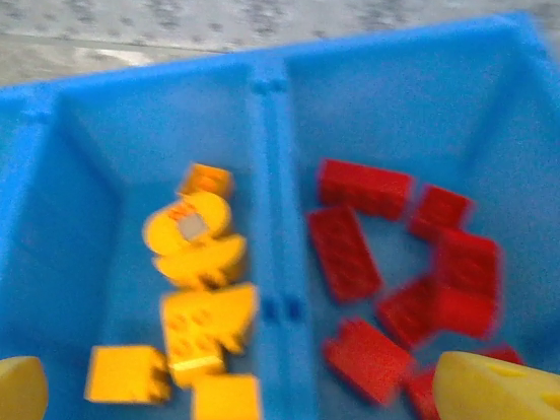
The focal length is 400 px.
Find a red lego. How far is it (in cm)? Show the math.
Pixel: (375, 191)
Edge pixels: (319, 179), (408, 199)
Span in the image = sqrt((408 - 319)^2 + (199 - 179)^2) = 91 px
Real span: about 6.3 cm
Depth = focal length * real span / span in the image = 400 * 6.3 / 91 = 27.7 cm
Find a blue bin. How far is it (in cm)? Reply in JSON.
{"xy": [450, 105], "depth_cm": 28.0}
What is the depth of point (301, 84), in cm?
26.4
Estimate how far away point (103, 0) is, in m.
0.452
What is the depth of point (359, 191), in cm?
28.5
